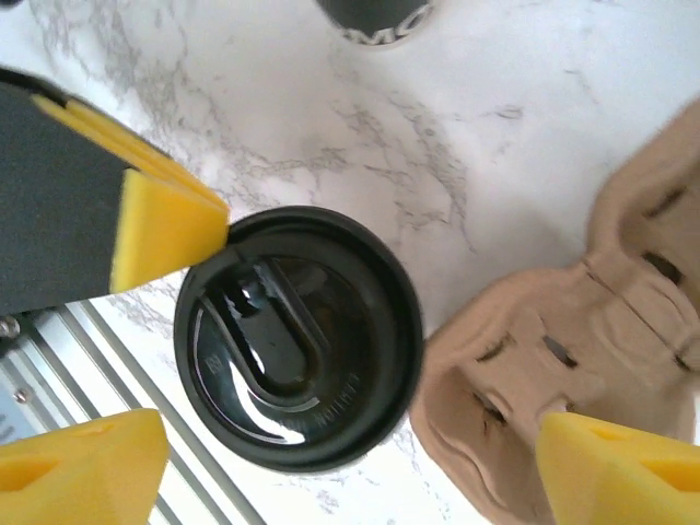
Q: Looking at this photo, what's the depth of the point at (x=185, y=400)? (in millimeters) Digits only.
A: 280
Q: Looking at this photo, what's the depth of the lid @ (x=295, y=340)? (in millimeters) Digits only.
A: 132
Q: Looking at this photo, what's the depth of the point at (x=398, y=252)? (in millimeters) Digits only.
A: 250
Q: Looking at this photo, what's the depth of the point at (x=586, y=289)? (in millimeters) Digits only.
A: 183
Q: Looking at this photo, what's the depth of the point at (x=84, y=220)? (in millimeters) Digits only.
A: 109
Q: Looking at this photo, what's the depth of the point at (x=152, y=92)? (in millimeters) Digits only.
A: 279
